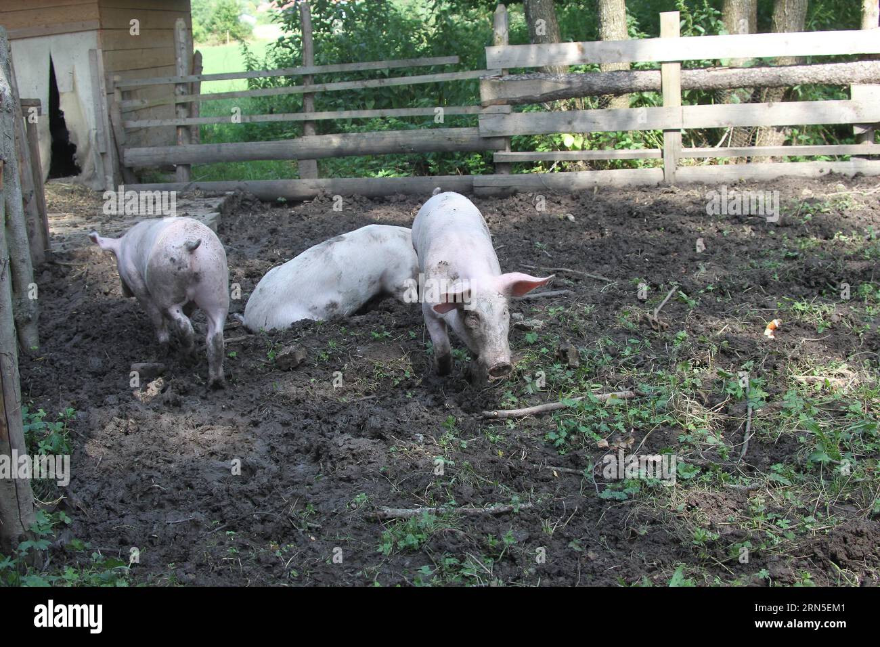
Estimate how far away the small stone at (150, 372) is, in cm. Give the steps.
Edges: (130, 368), (165, 368)
True size ≈ 23.2 cm
Apparent size = 165 − 130 = 35 px
Focal length ≈ 850 px
Depth = focal length × true size ÷ apparent size = 850 × 23.2 ÷ 35 = 563.4 cm
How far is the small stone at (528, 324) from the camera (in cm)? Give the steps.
Edges: (513, 325), (544, 324)
True size ≈ 21.2 cm
Apparent size = √((544 − 513)² + (325 − 324)²) = 31 px
Depth = focal length × true size ÷ apparent size = 850 × 21.2 ÷ 31 = 581.3 cm
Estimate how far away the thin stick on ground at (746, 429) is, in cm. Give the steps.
Edges: (747, 393), (737, 464)
True size ≈ 36.8 cm
Apparent size = √((747 − 737)² + (464 − 393)²) = 72 px
Depth = focal length × true size ÷ apparent size = 850 × 36.8 ÷ 72 = 434.4 cm
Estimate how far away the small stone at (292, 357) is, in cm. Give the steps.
Edges: (274, 357), (306, 357)
True size ≈ 20.7 cm
Apparent size = 306 − 274 = 32 px
Depth = focal length × true size ÷ apparent size = 850 × 20.7 ÷ 32 = 549.8 cm
